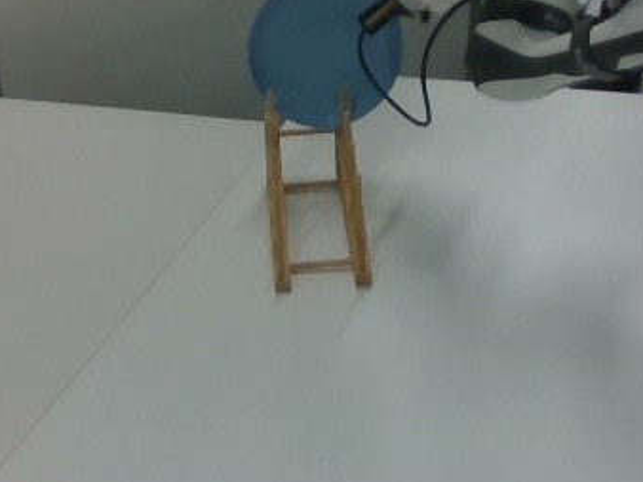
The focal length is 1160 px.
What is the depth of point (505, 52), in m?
1.155
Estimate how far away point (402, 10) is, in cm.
130.4
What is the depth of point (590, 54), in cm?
108.1
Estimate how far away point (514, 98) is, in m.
1.189
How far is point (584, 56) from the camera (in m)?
1.086
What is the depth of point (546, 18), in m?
1.149
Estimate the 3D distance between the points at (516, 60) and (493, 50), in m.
0.027
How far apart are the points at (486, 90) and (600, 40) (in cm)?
14.9
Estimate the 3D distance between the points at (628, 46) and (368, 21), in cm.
39.5
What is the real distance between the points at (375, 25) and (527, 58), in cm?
27.8
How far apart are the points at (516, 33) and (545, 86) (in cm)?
6.0
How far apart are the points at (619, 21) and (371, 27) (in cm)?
38.1
